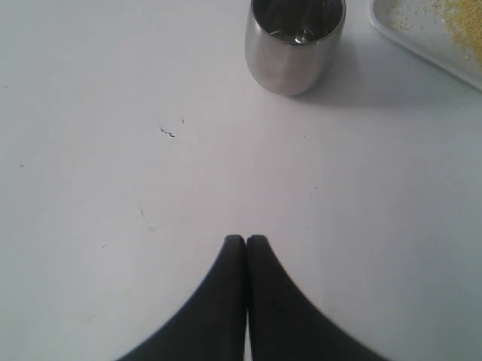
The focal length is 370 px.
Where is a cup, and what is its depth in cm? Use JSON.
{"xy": [294, 35], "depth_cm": 32.5}
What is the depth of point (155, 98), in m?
0.328
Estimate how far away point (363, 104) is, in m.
0.330
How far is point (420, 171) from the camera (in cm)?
30.6
